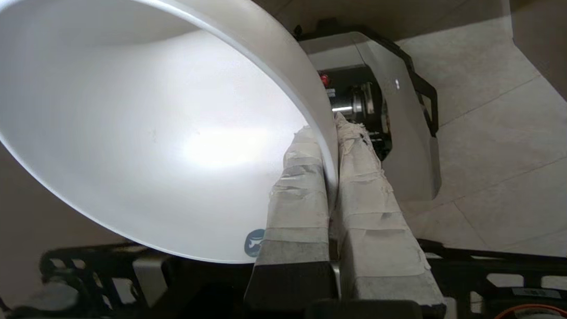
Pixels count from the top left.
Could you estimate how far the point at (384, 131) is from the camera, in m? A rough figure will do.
Roughly 1.04 m.
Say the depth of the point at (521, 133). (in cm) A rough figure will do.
Roughly 112 cm.
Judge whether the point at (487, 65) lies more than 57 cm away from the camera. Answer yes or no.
Yes.
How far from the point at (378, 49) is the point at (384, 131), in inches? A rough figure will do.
Roughly 11 in.
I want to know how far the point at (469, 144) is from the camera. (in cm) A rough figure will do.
Roughly 119 cm.
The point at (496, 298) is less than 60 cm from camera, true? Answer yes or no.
Yes.
